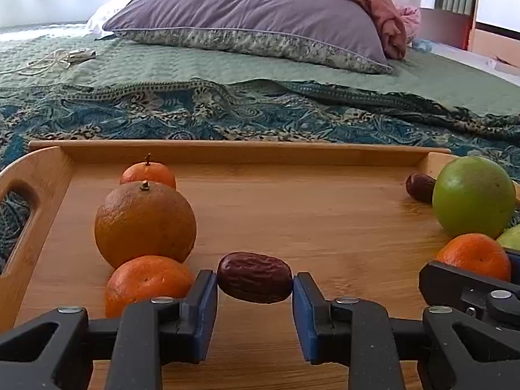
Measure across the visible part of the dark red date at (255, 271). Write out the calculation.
Physical span ≈ 1.9 cm
Edge pixels: (251, 302), (258, 253)
Apparent span = √((258 − 251)² + (302 − 253)²) = 49 px
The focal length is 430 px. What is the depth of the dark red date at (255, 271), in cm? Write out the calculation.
Depth = focal length × physical span / apparent span = 430 × 1.9 / 49 = 16.7 cm
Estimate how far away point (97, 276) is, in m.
0.207
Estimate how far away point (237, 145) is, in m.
0.339
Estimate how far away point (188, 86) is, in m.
0.510
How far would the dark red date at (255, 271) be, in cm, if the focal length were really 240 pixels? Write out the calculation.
Depth = focal length × physical span / apparent span = 240 × 1.9 / 49 = 9.3 cm
